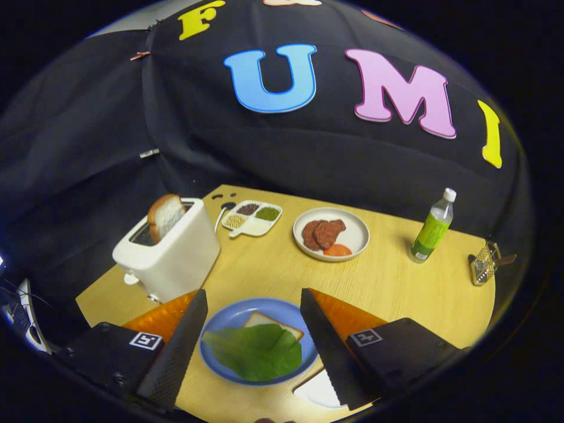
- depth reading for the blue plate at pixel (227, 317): 10.8 inches
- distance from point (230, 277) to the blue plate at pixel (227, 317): 4.7 inches
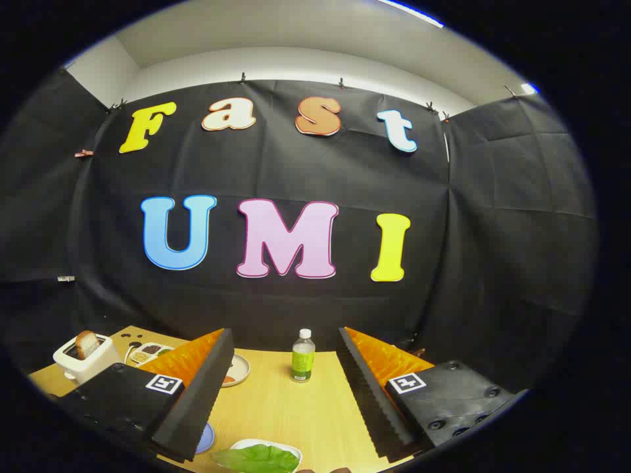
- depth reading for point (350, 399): 15.6 inches
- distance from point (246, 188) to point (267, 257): 11.3 inches
